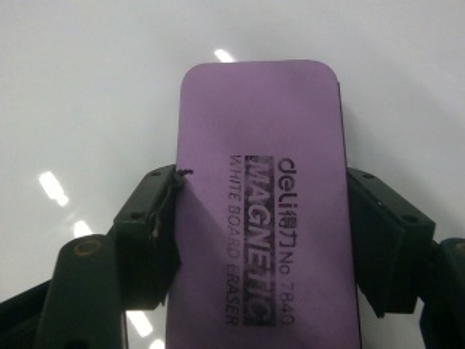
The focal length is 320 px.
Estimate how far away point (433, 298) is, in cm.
6.5
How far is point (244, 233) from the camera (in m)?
0.081
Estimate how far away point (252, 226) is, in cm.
8.2
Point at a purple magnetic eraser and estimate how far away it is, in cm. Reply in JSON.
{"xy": [262, 294], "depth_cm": 7.8}
